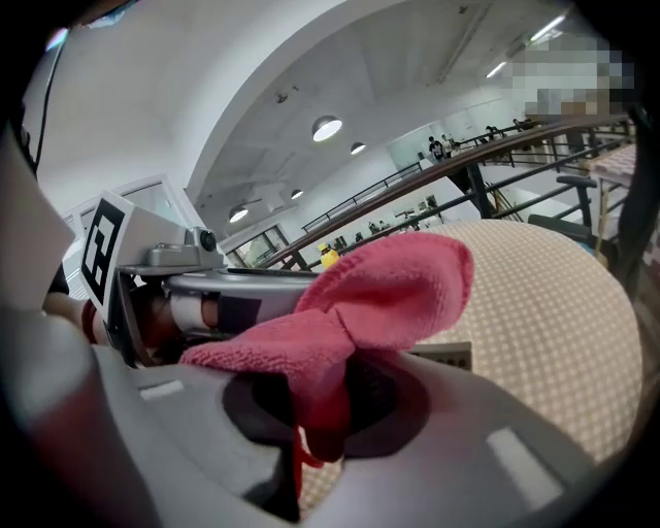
Q: How far away from the viewer does pixel (191, 224) sit? Give it in metres.
A: Its depth is about 1.42 m.
Q: How far away from the viewer does pixel (217, 141) sit? Give it in metres.
A: Its depth is about 1.15 m.
Q: How far away from the viewer does pixel (219, 139) sit? Give it in metres.
A: Its depth is about 1.15 m.
Q: How far away from the viewer does pixel (206, 169) sit? Give it in metres.
A: Its depth is about 1.43 m.
